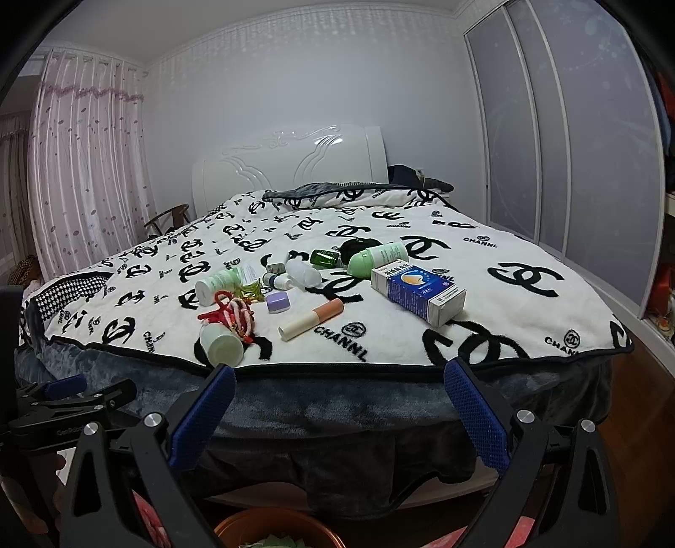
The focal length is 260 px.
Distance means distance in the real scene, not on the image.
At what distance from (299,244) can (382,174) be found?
5.702 ft

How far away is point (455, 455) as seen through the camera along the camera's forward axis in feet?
0.83

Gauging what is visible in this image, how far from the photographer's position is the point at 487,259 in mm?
380

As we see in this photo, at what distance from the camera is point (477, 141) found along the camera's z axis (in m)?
2.00

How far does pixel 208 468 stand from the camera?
0.26 metres

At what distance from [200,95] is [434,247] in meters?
2.71

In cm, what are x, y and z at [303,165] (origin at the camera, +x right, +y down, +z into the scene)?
(-31.4, -108.3, 200.1)

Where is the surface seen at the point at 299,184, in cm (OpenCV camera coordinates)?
(-34.5, -91.4, 204.3)

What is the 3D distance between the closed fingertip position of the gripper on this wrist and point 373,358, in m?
0.12

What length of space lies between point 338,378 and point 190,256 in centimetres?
74.3

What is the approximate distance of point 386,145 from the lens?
6.674 feet

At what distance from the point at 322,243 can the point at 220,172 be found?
204.9cm

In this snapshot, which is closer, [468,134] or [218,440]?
[218,440]

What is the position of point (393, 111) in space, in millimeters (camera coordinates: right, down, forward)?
(482, -1649, 1894)

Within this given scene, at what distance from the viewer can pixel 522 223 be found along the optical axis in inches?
69.91

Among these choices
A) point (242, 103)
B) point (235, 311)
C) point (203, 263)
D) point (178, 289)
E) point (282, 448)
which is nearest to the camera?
point (282, 448)

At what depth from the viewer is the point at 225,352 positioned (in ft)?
0.82

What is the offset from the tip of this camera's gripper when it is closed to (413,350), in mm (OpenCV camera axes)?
(72, 20, 117)

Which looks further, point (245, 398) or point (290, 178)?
point (290, 178)

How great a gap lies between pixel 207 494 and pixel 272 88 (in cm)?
268.6

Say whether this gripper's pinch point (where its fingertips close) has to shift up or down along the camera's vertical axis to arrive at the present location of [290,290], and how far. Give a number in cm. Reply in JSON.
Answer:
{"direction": "up", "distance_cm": 4.0}

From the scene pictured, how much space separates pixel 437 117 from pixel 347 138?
3.017ft

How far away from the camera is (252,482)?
31.3 cm

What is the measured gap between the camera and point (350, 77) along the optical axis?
175.1cm

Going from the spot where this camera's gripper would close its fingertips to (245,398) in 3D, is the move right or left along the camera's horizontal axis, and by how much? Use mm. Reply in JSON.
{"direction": "left", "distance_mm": 94}

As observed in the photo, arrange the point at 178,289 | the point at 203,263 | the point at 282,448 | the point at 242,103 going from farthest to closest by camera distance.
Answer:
1. the point at 242,103
2. the point at 203,263
3. the point at 178,289
4. the point at 282,448

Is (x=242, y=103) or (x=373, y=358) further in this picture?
(x=242, y=103)
